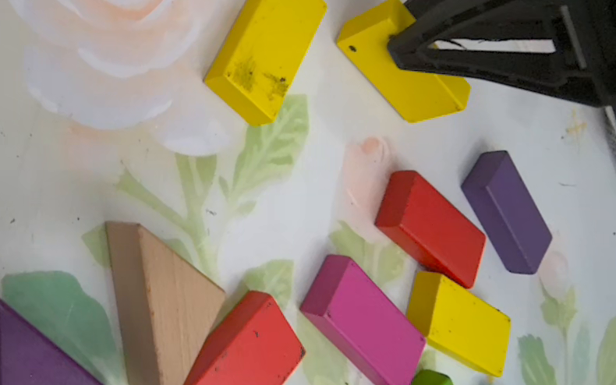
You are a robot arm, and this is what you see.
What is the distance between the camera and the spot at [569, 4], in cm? 20.7
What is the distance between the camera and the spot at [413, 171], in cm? 27.7
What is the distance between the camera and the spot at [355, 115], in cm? 27.0
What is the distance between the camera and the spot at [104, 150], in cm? 18.2
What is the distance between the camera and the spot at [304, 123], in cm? 24.8
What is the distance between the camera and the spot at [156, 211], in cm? 19.5
